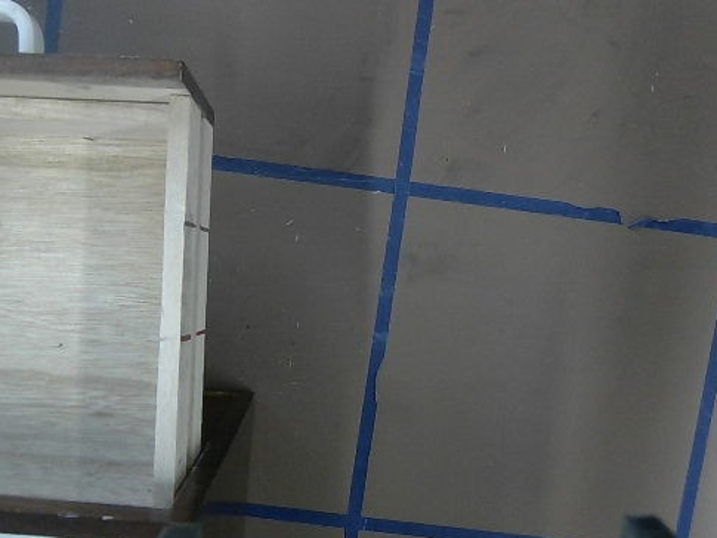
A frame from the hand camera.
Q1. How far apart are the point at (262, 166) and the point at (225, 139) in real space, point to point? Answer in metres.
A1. approx. 0.030 metres

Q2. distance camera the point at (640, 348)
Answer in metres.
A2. approx. 0.482 metres

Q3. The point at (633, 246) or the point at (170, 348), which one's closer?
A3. the point at (170, 348)

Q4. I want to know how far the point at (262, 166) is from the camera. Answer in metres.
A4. approx. 0.466 metres

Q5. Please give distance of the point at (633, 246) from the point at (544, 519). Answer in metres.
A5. approx. 0.204 metres

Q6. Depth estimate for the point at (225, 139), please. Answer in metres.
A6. approx. 0.464 metres

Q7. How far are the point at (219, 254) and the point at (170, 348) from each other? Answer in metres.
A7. approx. 0.175 metres

